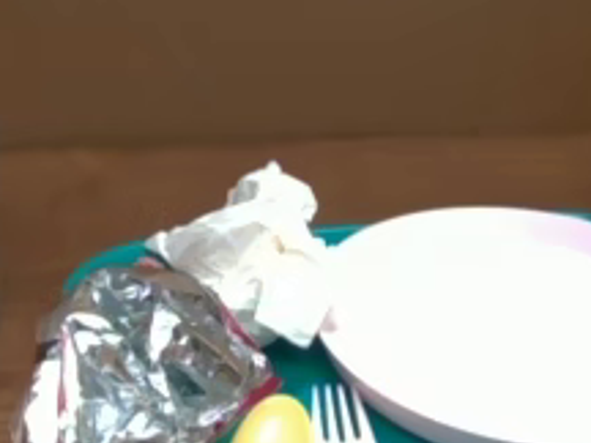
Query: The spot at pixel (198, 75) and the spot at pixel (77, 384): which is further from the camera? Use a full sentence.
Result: Of the spot at pixel (198, 75) and the spot at pixel (77, 384), the one sitting further away is the spot at pixel (198, 75).
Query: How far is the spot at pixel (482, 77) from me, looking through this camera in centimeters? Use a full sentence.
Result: The image puts the spot at pixel (482, 77) at a depth of 62.1 centimetres.
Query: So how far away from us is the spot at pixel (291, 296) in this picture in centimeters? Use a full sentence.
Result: The spot at pixel (291, 296) sits 36.8 centimetres from the camera.
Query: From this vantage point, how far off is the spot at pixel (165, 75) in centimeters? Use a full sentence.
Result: From the lens, the spot at pixel (165, 75) is about 59.9 centimetres away.
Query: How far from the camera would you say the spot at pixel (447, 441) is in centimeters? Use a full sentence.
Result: Looking through the camera, the spot at pixel (447, 441) is about 33.9 centimetres away.
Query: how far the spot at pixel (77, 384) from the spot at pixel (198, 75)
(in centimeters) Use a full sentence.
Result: The spot at pixel (77, 384) and the spot at pixel (198, 75) are 32.4 centimetres apart.
